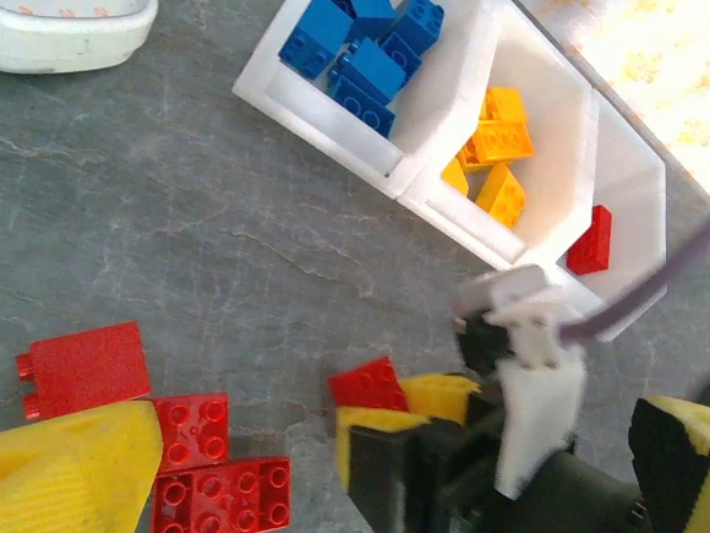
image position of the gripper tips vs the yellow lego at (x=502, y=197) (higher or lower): Lower.
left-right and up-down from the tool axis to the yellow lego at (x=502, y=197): 8.4 cm to the right, 5.7 cm down.
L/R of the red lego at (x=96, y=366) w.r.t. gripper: Left.
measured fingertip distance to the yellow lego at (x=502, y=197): 29.9 cm.
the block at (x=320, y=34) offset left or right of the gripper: 4.7 cm to the left.
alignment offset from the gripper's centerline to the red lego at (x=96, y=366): 12.0 cm to the left, 5.7 cm down.
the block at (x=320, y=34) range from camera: 30.6 cm.
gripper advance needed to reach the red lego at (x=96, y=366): 8.2 cm.
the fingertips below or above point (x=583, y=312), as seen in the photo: Below.
